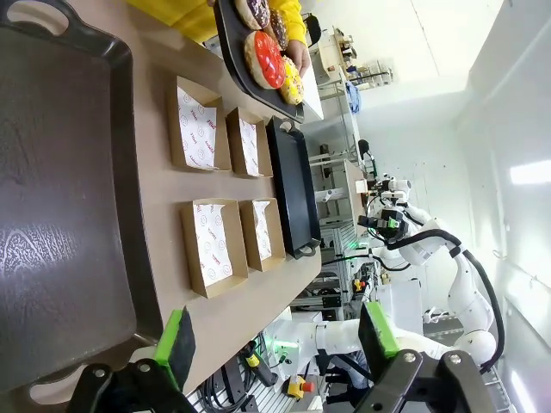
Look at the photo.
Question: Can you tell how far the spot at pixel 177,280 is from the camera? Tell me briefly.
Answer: Maybe 0.4m.

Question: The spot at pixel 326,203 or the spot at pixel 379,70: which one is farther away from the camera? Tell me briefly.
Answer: It's the spot at pixel 379,70.

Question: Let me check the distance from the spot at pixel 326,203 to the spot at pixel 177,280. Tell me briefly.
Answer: Best guess: 2.8m.

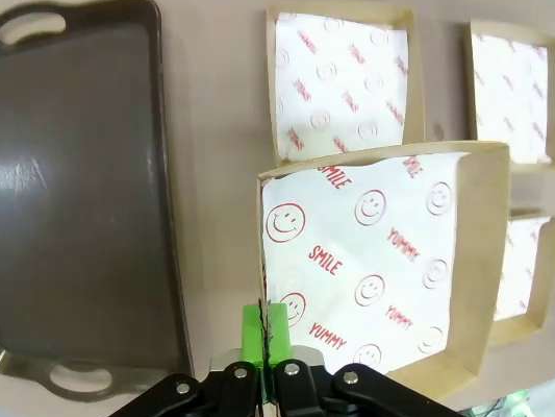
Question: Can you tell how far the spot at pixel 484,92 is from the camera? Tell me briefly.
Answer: Maybe 0.3m.

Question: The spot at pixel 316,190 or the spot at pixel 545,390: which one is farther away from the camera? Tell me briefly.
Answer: It's the spot at pixel 545,390.

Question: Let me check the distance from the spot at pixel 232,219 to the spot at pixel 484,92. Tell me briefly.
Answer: Best guess: 0.3m.

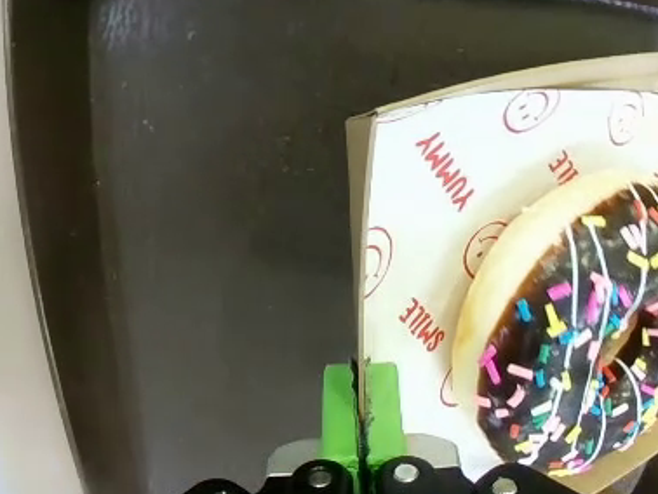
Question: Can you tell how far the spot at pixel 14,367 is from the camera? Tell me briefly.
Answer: Maybe 0.3m.

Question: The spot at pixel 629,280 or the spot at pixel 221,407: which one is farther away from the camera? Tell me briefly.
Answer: It's the spot at pixel 221,407.

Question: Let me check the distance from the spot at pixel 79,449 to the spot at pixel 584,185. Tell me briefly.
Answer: Best guess: 0.2m.

